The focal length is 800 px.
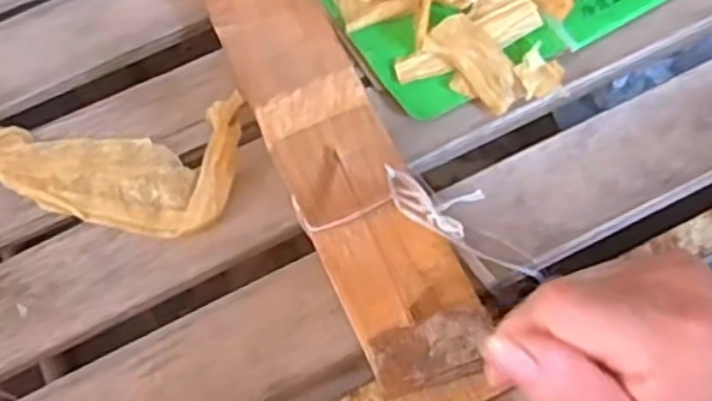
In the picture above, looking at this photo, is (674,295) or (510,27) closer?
(674,295)

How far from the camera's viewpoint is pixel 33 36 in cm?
47.8

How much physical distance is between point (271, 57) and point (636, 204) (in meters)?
0.207

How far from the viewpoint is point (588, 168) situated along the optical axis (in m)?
0.425

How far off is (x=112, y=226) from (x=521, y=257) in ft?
0.702

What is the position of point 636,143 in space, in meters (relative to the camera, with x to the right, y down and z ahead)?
(0.149, -0.030, 0.427)

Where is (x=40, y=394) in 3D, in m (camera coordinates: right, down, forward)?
(-0.155, 0.096, 0.396)

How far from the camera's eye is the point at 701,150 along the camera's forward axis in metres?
0.421

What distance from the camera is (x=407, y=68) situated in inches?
17.21

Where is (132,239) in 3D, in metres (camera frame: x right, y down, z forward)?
(-0.118, 0.020, 0.423)

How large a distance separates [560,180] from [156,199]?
0.703ft

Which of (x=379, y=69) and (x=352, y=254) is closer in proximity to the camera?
(x=352, y=254)

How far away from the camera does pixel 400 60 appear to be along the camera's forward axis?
17.35 inches

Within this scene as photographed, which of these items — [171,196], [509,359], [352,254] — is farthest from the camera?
[171,196]

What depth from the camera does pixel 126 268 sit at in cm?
41.9

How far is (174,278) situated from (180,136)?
79 millimetres

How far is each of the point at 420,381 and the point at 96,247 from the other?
189 millimetres

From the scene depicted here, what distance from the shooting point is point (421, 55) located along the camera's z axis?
0.437m

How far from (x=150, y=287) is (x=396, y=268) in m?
0.130

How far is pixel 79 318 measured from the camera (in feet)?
1.355

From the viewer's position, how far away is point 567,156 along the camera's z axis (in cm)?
42.6

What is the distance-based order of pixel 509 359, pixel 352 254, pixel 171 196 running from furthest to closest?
pixel 171 196, pixel 352 254, pixel 509 359

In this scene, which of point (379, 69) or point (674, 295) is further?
point (379, 69)
